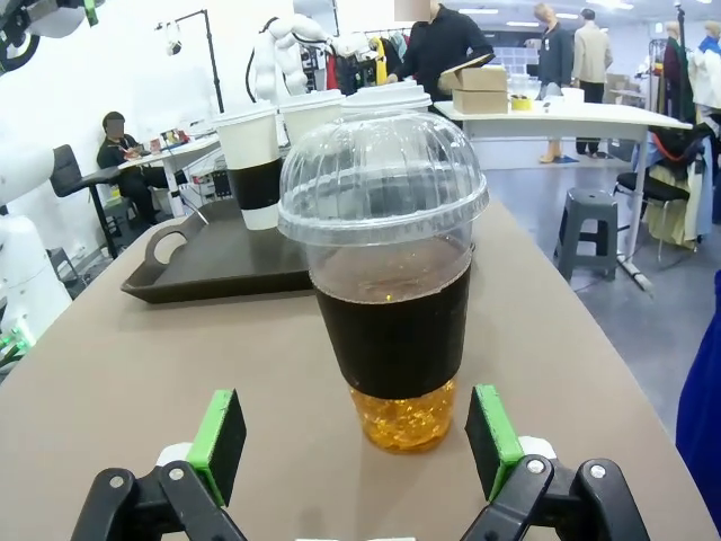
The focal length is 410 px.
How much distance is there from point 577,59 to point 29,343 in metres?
5.032

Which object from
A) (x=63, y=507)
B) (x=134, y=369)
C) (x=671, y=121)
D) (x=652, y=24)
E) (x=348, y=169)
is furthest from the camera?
(x=652, y=24)

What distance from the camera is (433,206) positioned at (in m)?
0.143

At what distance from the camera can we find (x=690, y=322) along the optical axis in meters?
1.460

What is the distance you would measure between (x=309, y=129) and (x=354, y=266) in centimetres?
39.2

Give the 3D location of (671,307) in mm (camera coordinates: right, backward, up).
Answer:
(1526, -1594, -127)

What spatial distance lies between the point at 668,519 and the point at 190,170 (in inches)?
97.68

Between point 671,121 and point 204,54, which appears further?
point 204,54

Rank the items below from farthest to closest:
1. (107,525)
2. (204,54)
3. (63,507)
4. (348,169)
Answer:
1. (204,54)
2. (63,507)
3. (348,169)
4. (107,525)

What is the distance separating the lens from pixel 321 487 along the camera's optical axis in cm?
20.9

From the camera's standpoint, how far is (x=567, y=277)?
1951mm

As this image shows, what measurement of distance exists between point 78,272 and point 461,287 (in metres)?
3.405

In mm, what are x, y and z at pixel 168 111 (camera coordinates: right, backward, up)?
(-1052, -1917, 927)

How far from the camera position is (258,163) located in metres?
0.508

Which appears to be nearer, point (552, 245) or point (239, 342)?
point (239, 342)

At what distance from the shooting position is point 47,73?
2081 millimetres

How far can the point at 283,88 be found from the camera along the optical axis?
2.166m

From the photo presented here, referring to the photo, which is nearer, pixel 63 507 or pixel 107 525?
pixel 107 525

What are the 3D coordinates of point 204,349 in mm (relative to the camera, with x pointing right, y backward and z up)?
(-139, -339, -61)

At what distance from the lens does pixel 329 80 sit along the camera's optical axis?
3.785 metres

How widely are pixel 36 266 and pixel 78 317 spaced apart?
264 mm

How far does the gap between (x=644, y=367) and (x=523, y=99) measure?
1.193m

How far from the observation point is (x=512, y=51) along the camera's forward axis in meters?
4.416
